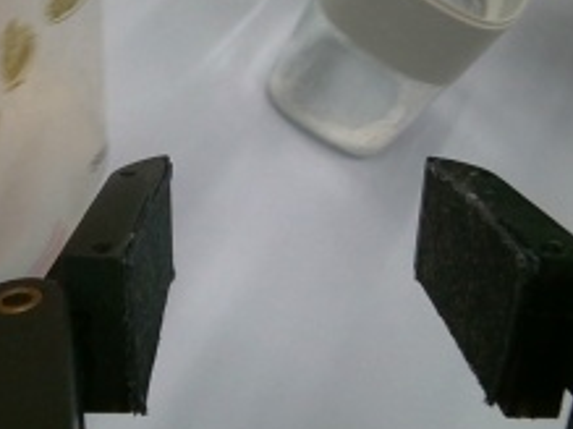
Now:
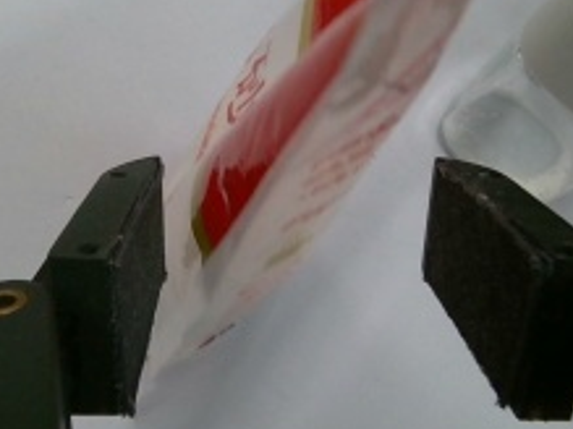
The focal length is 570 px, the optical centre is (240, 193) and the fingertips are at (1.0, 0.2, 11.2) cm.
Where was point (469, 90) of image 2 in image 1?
[291, 41]
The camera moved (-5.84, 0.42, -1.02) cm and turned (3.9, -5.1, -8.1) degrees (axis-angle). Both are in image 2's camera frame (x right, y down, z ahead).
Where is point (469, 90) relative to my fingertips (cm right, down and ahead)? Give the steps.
Same point in image 1: (291, 41)
Lens distortion: small
Corrected for the turn = (291, 41) rotated by (-3.9, 5.1, 8.1) degrees = (360, 92)
Parallax in x = 360 - 469 = -109 px
Pixels from centre = 360 - 240 = 120 px
Depth = (focal length × move right - pixels from centre × move ahead) / parallax = (570 × (-5.84) - 120 × (-1.02)) / (-109) = (-3328.8 - (-122.4)) / (-109) = -3206.4 / (-109) = 29.4 cm
Right of the camera = (x - centre x) × depth / focal length = (469 - 240) × 29.4 / 570 = 11.8 cm
Down from the camera = (y - centre y) × depth / focal length = (90 - 193) × 29.4 / 570 = -5.3 cm
Offset = (right, down, depth) - fingertips = (11.8, -5.3, 29.4) - (1.0, 0.2, 11.2) = (10.8, -5.5, 18.2) cm
Is that point where the fingertips would close? no
